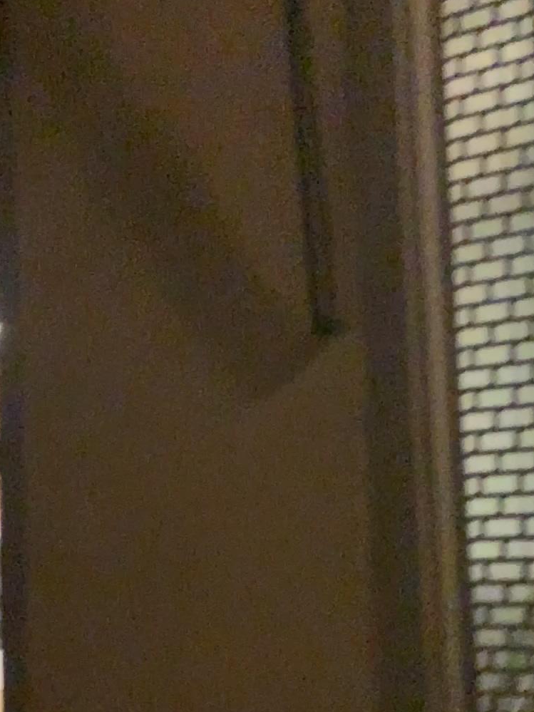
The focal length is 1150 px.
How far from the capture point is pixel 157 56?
152 inches

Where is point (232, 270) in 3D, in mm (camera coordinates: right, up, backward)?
(-107, 263, -3591)

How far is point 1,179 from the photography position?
4190mm

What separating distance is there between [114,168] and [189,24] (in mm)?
524

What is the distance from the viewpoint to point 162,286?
3740 millimetres

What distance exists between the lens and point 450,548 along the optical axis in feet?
10.4

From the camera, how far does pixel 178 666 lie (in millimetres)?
3539

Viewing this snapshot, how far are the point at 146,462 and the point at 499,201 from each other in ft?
4.50

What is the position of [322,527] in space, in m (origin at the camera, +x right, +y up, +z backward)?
(0.16, -0.50, -3.31)

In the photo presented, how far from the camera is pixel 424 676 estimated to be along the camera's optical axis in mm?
3111

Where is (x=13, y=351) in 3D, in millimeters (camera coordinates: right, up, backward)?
(-880, 16, -4048)

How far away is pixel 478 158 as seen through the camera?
133 inches

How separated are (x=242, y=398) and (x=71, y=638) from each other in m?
1.03

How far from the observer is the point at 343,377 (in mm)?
3311

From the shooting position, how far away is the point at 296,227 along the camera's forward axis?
11.4ft
